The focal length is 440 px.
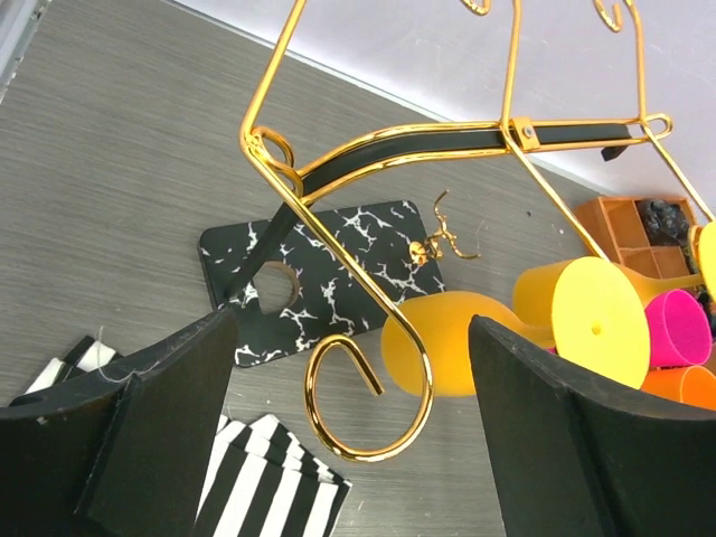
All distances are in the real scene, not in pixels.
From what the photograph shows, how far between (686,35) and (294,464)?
2.073ft

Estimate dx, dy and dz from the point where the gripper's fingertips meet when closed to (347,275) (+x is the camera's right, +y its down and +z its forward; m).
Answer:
(-0.010, -0.011, 0.323)

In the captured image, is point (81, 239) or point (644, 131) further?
point (81, 239)

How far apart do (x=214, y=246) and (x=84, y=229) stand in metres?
0.113

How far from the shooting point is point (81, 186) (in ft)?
1.311

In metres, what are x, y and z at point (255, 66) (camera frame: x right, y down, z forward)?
(-0.123, -0.244, 0.522)

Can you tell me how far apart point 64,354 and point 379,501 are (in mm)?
320

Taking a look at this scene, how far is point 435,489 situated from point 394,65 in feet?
1.702

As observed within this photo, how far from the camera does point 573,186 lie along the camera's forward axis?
72.7 centimetres

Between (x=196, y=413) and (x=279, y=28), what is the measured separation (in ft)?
1.778

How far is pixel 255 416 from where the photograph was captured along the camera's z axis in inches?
16.12

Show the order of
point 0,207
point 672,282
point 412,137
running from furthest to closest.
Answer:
point 0,207 → point 672,282 → point 412,137

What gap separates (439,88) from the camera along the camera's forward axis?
608 mm

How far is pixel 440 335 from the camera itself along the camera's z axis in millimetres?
303

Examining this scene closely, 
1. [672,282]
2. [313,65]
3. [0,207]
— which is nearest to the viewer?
[672,282]

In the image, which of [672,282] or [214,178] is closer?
[672,282]

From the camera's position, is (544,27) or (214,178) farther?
(544,27)

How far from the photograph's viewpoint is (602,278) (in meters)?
0.233

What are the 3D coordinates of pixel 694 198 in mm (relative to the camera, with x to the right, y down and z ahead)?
(252, -54, 326)

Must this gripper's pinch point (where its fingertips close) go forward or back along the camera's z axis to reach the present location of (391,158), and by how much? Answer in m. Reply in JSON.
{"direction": "forward", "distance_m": 0.054}

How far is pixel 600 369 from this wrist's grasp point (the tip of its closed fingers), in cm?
14.4

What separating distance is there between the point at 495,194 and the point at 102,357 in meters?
0.529

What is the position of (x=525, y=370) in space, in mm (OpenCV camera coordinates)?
(38, 23, 100)

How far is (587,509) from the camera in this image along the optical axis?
7.4 centimetres

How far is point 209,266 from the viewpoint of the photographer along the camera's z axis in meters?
0.411

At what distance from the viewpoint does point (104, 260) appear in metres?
0.391

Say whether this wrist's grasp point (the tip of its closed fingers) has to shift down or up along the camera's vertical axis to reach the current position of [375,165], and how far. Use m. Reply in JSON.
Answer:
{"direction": "up", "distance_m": 0.066}
